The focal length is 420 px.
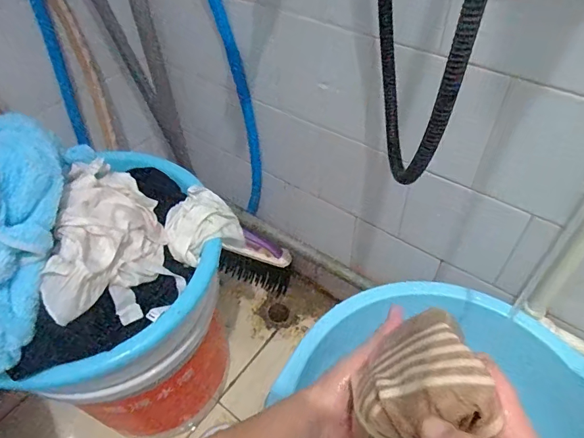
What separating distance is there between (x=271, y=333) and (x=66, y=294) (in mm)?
537

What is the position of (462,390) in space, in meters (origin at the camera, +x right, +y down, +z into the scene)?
(0.094, 0.094, 0.233)

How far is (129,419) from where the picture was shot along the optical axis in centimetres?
62.5

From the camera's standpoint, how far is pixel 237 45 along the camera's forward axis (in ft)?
2.002

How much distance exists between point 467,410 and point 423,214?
397 mm

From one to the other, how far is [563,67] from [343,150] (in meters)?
0.300

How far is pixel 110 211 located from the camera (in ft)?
1.591

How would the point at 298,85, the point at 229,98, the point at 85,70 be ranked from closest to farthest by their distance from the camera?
the point at 298,85, the point at 85,70, the point at 229,98

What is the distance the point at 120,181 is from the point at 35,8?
11.73 inches

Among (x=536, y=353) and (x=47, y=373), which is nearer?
(x=47, y=373)

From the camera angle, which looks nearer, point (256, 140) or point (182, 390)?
point (182, 390)

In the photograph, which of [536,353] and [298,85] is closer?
[536,353]

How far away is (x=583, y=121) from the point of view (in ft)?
1.324

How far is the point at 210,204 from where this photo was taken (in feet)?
1.830

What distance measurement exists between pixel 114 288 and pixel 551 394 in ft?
1.615

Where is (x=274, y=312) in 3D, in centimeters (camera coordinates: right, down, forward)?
(-3.8, 20.2, 91.3)

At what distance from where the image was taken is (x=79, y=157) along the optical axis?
1.734 feet

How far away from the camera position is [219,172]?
2.910 ft

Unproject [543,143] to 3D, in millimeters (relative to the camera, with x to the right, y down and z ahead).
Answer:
(260, -78, 439)

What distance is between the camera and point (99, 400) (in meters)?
0.513

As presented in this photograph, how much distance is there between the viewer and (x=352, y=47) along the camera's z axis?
0.508 metres

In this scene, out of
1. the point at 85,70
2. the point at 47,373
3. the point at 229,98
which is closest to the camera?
the point at 47,373

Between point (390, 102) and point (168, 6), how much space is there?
431 millimetres
